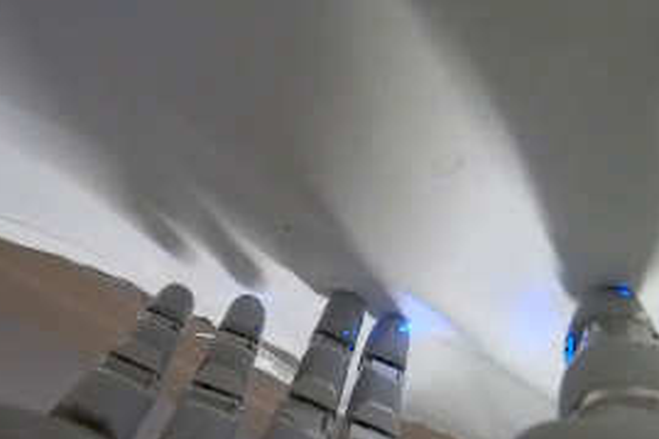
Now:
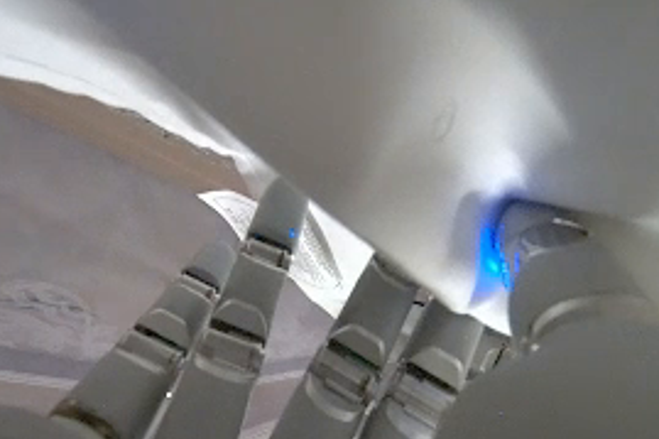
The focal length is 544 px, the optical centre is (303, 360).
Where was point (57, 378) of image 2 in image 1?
out of view
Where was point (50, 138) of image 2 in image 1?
[22, 335]
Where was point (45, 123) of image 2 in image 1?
[19, 321]
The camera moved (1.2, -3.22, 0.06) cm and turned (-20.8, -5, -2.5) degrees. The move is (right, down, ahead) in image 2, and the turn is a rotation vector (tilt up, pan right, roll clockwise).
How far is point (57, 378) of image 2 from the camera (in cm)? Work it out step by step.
Match in image 1: out of view, so can't triangulate
Depth ≈ 54.3 cm
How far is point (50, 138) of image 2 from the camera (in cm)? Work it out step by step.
Match in image 1: (22, 335)
Lens distortion: small, but non-square pixels can throw off triangulation
Depth ≈ 48.4 cm
